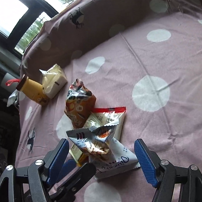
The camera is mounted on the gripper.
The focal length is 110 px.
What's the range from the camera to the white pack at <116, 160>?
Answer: 0.110 m
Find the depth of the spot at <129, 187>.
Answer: 0.111 m
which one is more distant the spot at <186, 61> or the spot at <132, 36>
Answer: The spot at <132, 36>
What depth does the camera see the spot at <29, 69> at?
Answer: 0.505 m
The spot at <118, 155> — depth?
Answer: 0.118 m
